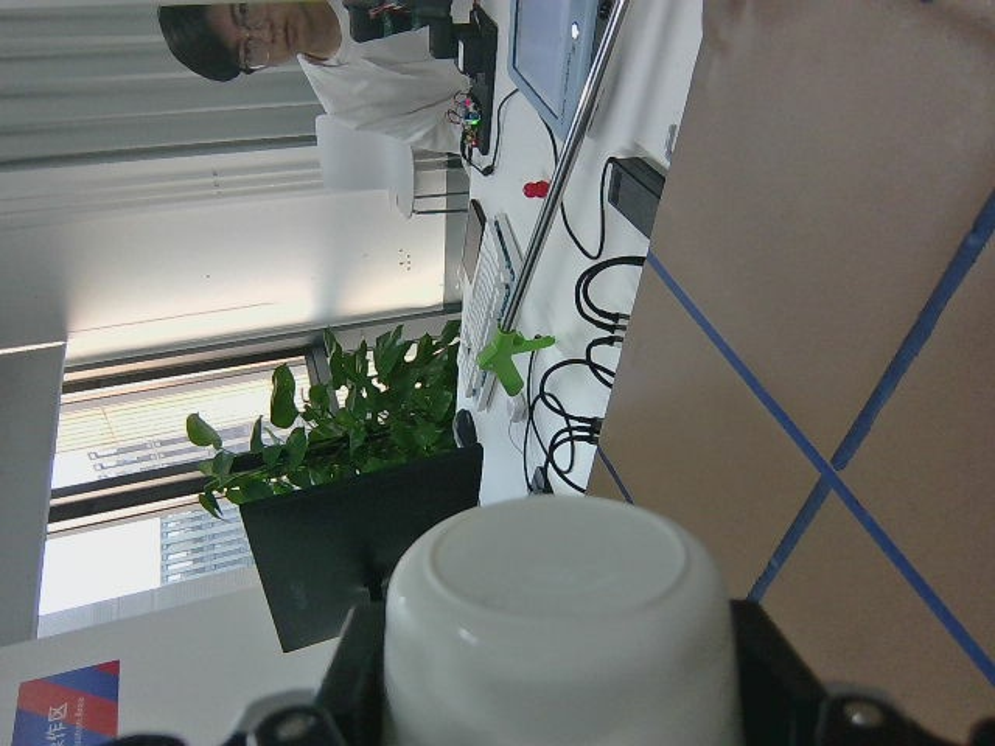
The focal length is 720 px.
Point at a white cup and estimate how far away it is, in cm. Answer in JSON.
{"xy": [554, 620], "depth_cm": 11.3}
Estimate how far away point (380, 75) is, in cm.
138.8
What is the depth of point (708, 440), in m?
0.557
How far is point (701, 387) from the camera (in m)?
0.551
